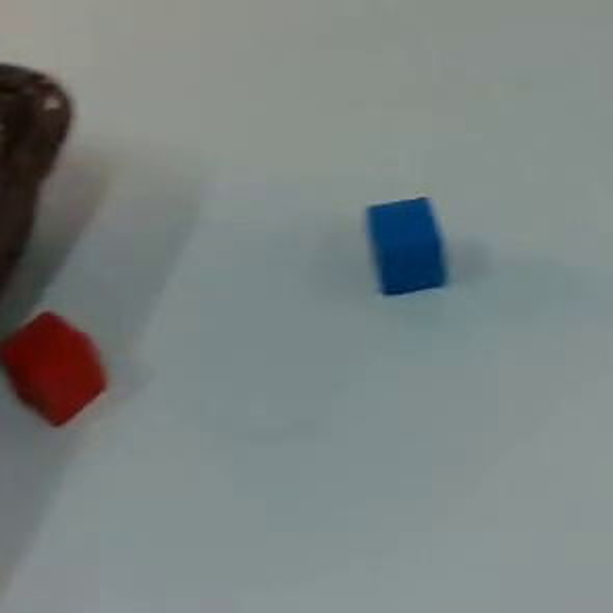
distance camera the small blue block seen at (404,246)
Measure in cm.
That's 53.2 cm.
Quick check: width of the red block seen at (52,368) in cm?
Looks like 3.8 cm.
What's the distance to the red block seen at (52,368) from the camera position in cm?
It's 49.7 cm away.
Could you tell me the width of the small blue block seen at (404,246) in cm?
About 3.0 cm across.
